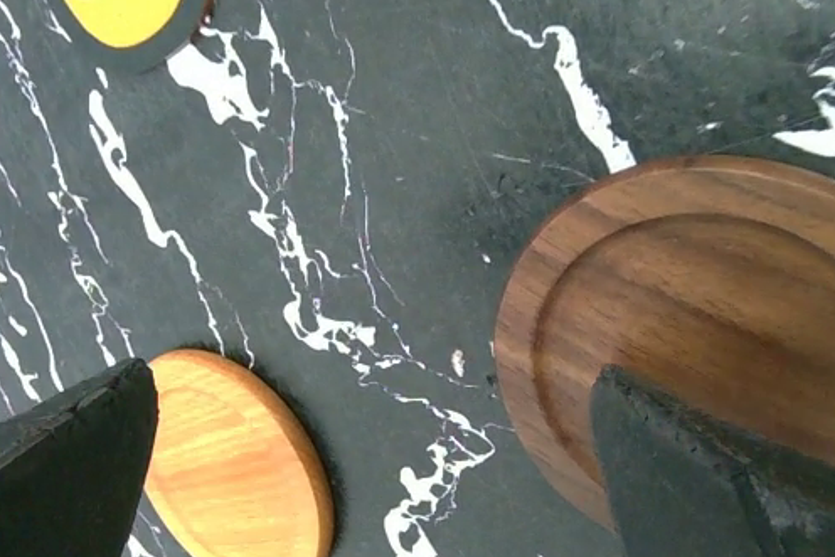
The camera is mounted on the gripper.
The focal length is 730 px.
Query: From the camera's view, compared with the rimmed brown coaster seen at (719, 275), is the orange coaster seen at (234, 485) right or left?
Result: Left.
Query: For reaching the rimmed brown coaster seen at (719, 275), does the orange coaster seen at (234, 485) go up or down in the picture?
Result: Up.
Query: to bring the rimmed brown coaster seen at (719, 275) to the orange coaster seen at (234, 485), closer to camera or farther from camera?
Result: Farther.
